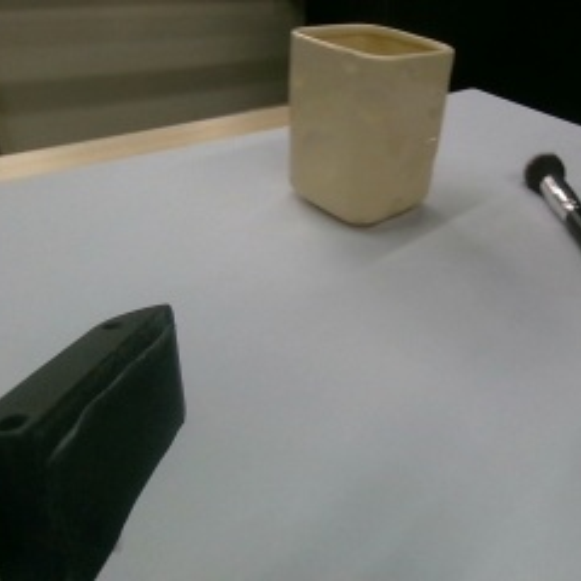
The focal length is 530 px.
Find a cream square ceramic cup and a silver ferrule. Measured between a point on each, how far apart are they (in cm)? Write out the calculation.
Cream square ceramic cup: at (369, 71), depth ≈ 27.8 cm
Silver ferrule: at (558, 192), depth ≈ 38.8 cm
Difference in the image plane ≈ 14.7 cm
Depth difference = 38.8 - 27.8 = 11.0 cm
Distance = √(difference in the image plane² + depth difference²) = √(14.7² + 11.0²) = 18.4 cm
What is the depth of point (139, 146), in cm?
45.6
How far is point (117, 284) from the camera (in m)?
0.27
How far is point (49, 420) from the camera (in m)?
0.06
